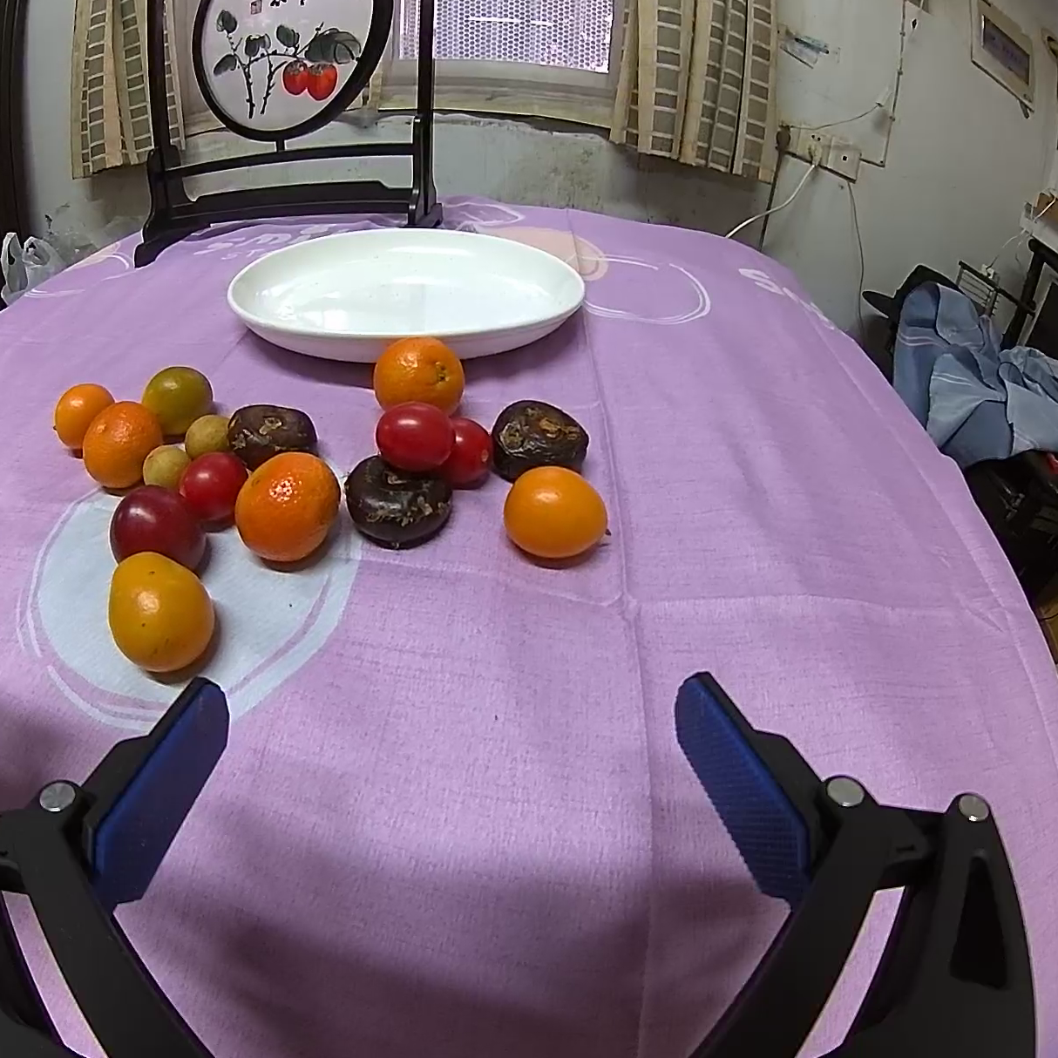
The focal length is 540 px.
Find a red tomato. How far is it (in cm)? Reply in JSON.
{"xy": [410, 436], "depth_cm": 20.1}
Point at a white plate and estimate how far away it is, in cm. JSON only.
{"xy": [342, 294], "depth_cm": 38.5}
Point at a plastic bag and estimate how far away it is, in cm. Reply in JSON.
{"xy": [33, 262], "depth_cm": 84.3}
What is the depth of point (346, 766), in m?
0.145
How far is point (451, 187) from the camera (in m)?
1.019
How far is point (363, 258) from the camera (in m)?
0.427
